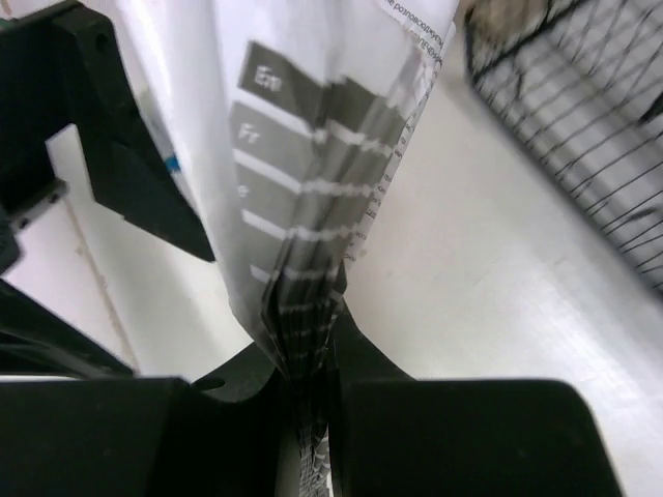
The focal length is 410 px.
how far behind pixel (361, 354), depth-wise, is pixel (631, 78)? Roughly is fine. Tell me briefly. -> Relative to pixel (361, 354), pixel (631, 78) is further back by 164 millimetres.
How far back from the lens is pixel (507, 324)? Roughly is fine. Tell me briefly. -> Pixel (507, 324) appears at a camera distance of 255 millimetres.
400 millimetres: is pixel (649, 415) farther than that from the camera? (Y/N) -> N.
